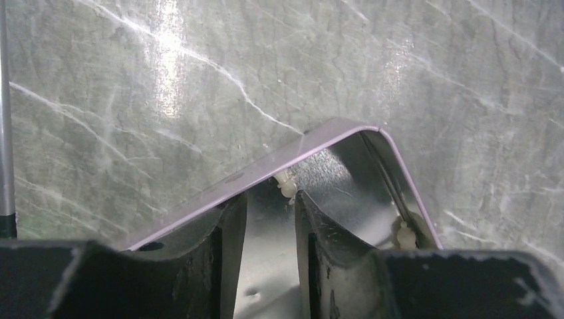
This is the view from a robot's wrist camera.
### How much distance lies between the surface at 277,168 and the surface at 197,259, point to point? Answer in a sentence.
The 3D distance between the surface at 277,168 and the surface at 197,259 comes to 7.6 cm.

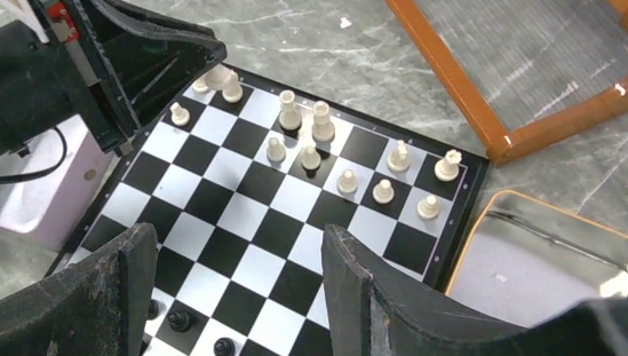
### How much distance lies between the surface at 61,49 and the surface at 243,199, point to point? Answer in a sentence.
The 3D distance between the surface at 61,49 and the surface at 243,199 comes to 20.8 cm.

